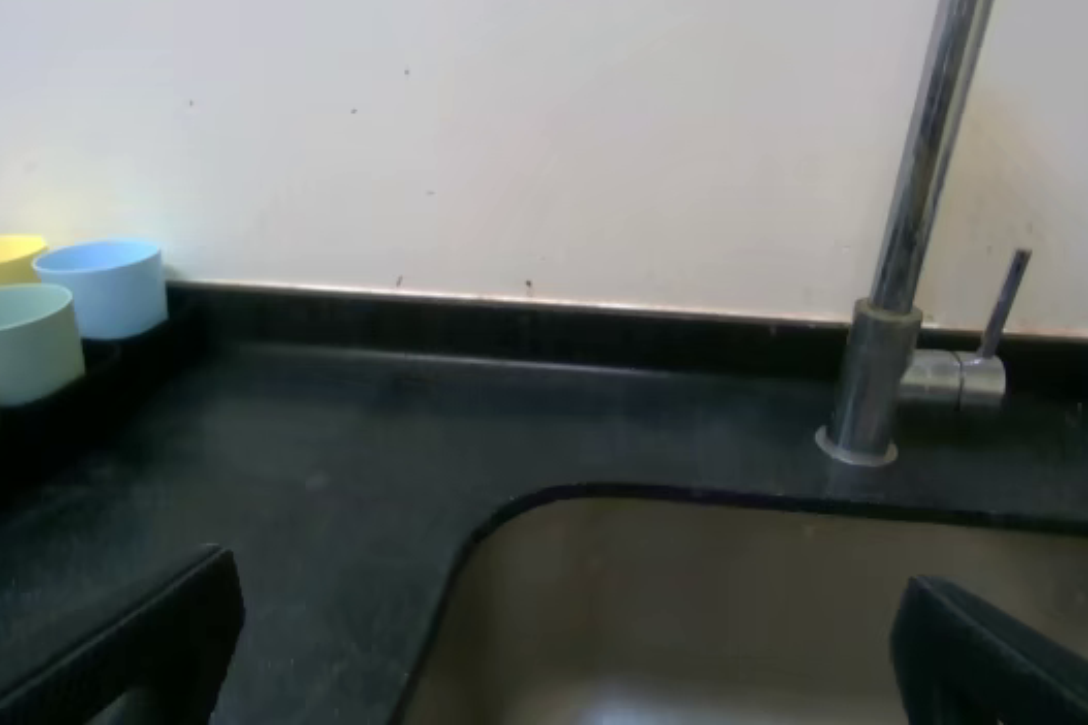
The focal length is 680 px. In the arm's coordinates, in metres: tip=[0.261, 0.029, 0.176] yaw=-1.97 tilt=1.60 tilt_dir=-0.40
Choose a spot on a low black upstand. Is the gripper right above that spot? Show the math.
Low black upstand: at (527, 319)
Going straight down, the gripper lands: below the image
Error right in the image: about -0.040 m
Error up in the image: about 0.396 m
Image right, in the arm's axes = (cos(yaw), sin(yaw)) = (cos(-1.97), sin(-1.97)) = (-0.389, -0.921)
Image up, in the arm's axes = (-sin(yaw), cos(yaw)) = (0.921, -0.389)
Move = error right * image right + error up * image up = -0.040 * (-0.389, -0.921) + 0.396 * (0.921, -0.389) = (0.380, -0.117) m
Target = tip + move = (0.261, 0.029) + (0.380, -0.117) = (0.641, -0.088) m
Length of the move = sqrt(0.380^2 + (-0.117)^2) = 0.398 m
Lined up (within 0.02 m)? 0.398 >= 0.02, so no
